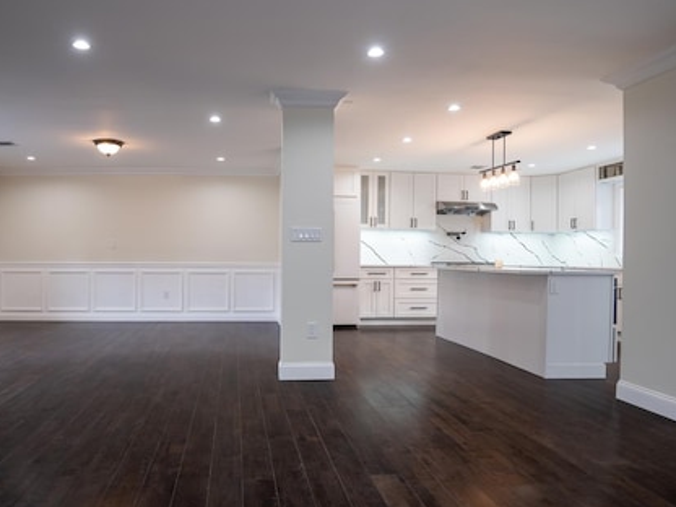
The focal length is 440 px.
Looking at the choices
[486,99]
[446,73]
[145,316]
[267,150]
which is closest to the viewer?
[446,73]

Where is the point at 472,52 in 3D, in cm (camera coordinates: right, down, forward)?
(91, -141, 328)

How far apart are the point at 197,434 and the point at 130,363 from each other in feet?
6.98

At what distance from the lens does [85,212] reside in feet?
23.1

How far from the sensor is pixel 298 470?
2.32 m

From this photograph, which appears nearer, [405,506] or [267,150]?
[405,506]

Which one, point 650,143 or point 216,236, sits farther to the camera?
point 216,236

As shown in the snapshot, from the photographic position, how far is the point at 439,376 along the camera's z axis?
434 centimetres

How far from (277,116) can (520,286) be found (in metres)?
3.05

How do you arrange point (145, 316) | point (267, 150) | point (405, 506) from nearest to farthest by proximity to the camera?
point (405, 506)
point (267, 150)
point (145, 316)

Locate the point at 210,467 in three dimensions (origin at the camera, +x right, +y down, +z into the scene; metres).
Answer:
(-0.71, 1.17, 2.28)

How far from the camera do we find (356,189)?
23.2 feet

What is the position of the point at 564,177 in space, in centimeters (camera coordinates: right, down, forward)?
(365, -124, 790)

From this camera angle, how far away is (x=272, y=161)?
22.3 ft

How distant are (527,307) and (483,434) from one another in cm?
204

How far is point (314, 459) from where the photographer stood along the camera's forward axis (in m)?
2.46

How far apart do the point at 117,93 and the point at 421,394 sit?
3.72 meters

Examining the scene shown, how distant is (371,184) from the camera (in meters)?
7.57

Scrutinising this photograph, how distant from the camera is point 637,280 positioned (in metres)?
3.70

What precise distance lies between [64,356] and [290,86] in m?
3.77

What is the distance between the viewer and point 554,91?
4.17 meters

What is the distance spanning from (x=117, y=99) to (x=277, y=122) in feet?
5.42

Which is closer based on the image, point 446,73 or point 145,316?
point 446,73
